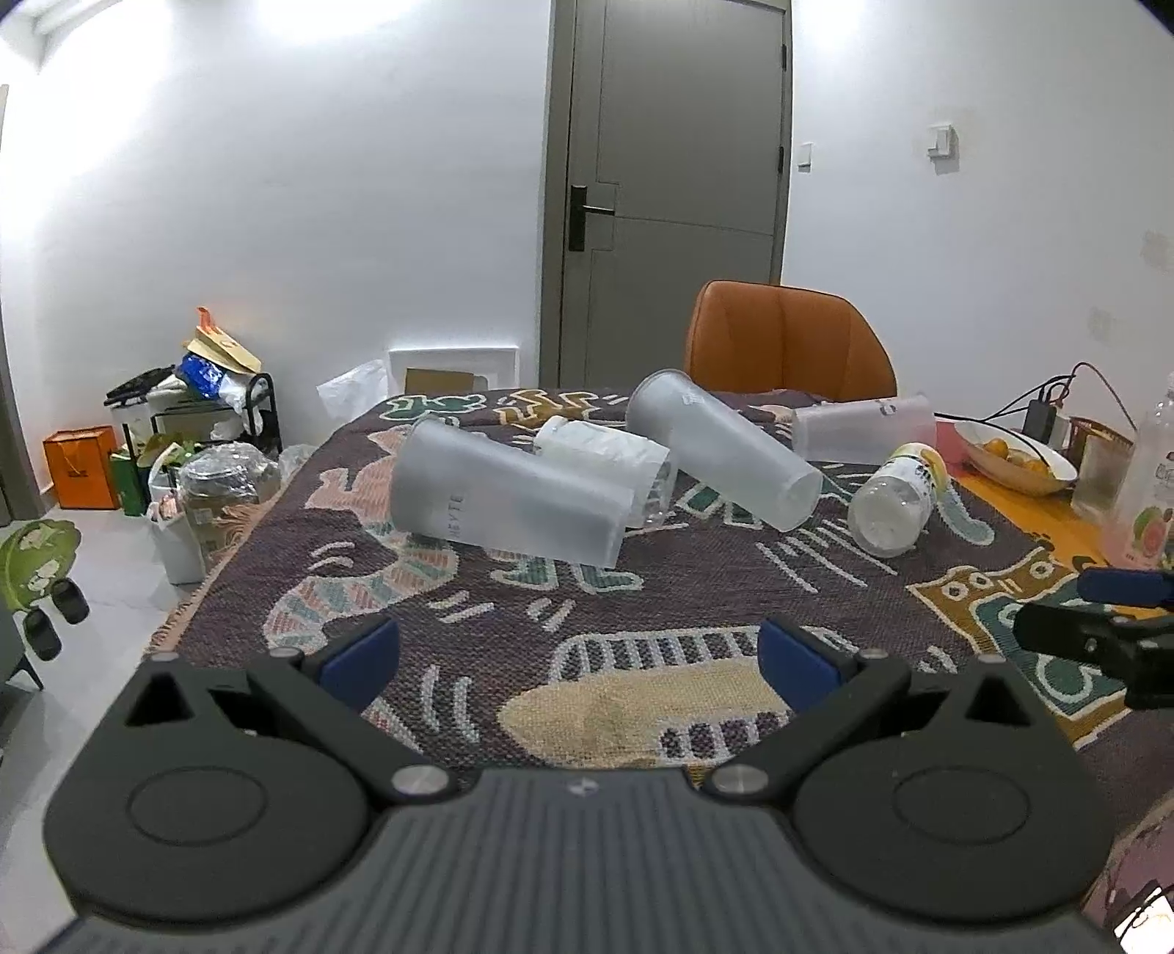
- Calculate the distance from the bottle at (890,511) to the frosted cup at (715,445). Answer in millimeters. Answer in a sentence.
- A straight line from the bottle at (890,511) to the frosted cup at (715,445) would be 147 millimetres long.
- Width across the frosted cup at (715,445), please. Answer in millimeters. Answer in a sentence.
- The real width of the frosted cup at (715,445) is roughly 63 millimetres.
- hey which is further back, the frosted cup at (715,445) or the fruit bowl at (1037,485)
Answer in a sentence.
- Of the frosted cup at (715,445) and the fruit bowl at (1037,485), the camera is farther from the fruit bowl.
